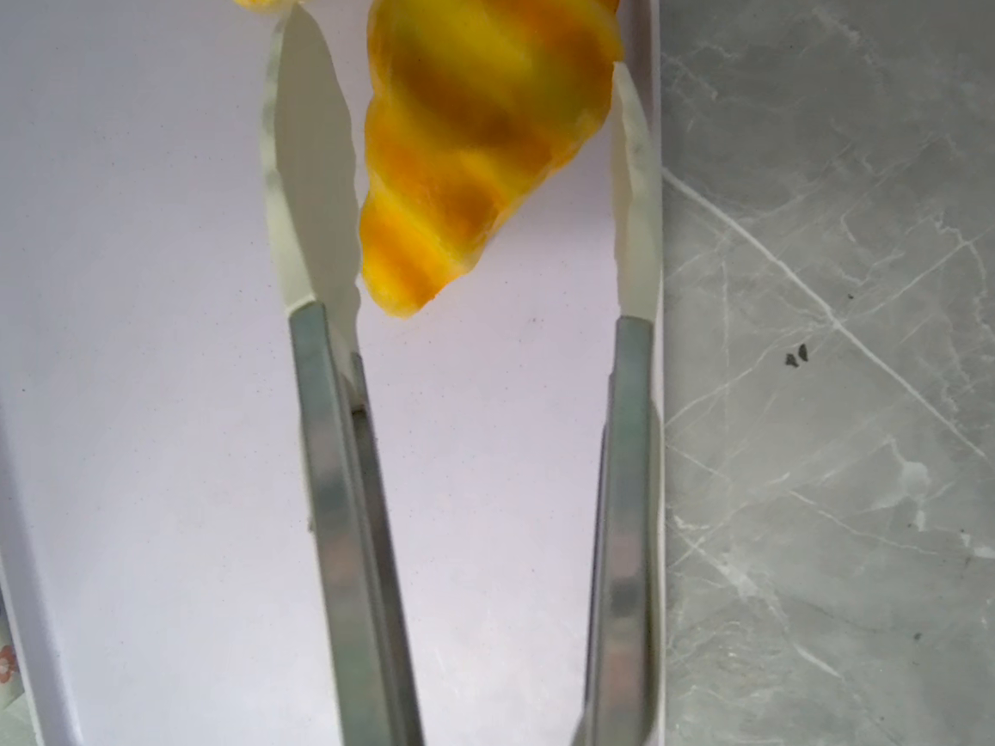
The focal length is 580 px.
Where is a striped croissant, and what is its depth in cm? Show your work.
Pixel: (494, 33)
Edges: (366, 133), (587, 138)
Size in pixels = sqrt((587 - 366)^2 + (138 - 133)^2) = 221 px
Actual size ≈ 6.4 cm
Depth = focal length * actual size / size in pixels = 580 * 6.4 / 221 = 16.8 cm
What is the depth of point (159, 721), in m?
0.259
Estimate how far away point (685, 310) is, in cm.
21.6
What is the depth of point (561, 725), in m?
0.247
